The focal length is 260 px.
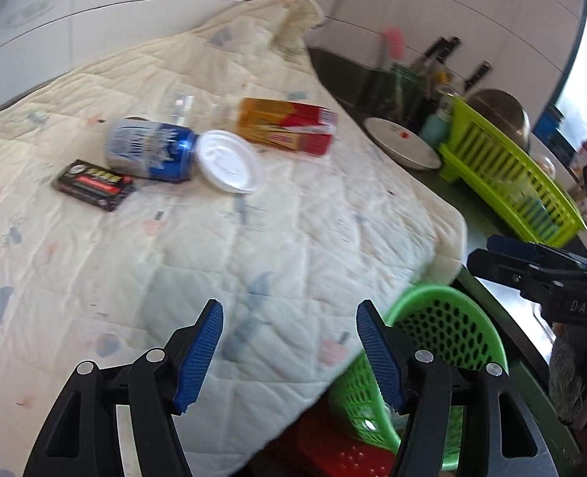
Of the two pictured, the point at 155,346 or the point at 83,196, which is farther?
the point at 83,196

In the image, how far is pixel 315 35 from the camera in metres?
0.56

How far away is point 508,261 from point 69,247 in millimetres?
374

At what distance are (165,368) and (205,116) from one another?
1.340 ft

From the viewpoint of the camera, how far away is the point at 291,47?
0.41m

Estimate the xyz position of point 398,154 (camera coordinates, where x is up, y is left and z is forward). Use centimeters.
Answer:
(15.6, -19.7, 43.6)

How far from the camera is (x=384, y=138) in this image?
20.24 inches

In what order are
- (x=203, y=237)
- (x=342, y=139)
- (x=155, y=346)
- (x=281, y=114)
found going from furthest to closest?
(x=342, y=139), (x=281, y=114), (x=203, y=237), (x=155, y=346)

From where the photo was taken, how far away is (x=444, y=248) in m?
0.34

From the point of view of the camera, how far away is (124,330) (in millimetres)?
167

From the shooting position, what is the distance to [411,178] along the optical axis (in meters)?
0.42

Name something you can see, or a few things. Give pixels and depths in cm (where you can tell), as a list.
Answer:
- cream quilted mat [245,240]: 25.6 cm
- white plastic lid [229,162]: 30.0 cm
- red stool [342,466]
- white plate [403,143]: 53.4 cm
- green mesh basket [434,336]
- lime dish rack [510,169]

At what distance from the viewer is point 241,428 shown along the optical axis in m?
0.15

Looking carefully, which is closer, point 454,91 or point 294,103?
point 294,103

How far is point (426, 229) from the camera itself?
34.1cm

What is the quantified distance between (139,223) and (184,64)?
30.9 cm

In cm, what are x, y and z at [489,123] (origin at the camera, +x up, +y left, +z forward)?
(22.1, -37.9, 35.4)

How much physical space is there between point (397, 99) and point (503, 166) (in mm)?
355
